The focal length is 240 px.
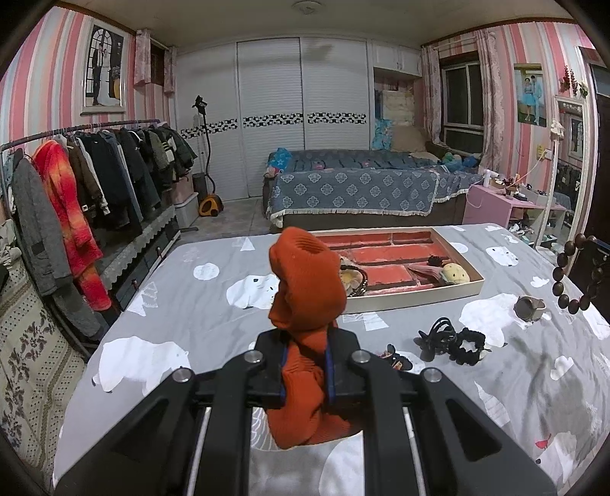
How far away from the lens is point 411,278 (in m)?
0.422

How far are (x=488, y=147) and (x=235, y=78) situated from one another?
3.415m

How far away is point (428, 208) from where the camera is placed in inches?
66.85

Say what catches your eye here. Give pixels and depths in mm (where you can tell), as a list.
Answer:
- black scrunchie [467, 343]: 268 mm
- tray [473, 284]: 342 mm
- orange scrunchie [305, 305]: 82 mm
- small metal cup [527, 307]

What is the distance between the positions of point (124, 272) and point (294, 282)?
1852 mm

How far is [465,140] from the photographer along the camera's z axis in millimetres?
2472

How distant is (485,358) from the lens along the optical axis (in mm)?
236

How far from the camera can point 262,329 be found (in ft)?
1.097

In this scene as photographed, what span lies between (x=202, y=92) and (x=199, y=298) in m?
3.566

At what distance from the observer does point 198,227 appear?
8.824 ft

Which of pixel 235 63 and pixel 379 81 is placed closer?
pixel 235 63

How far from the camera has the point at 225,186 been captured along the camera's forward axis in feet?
11.112

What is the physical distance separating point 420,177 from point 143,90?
319.6cm

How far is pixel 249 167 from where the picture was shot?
3310 mm

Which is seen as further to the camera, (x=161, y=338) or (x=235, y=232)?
(x=235, y=232)

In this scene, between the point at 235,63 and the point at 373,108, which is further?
the point at 373,108

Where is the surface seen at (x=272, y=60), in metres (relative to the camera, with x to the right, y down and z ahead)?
(-0.486, -2.757, 2.552)

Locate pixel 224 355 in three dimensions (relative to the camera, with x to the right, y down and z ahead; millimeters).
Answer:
(-112, 146, 288)
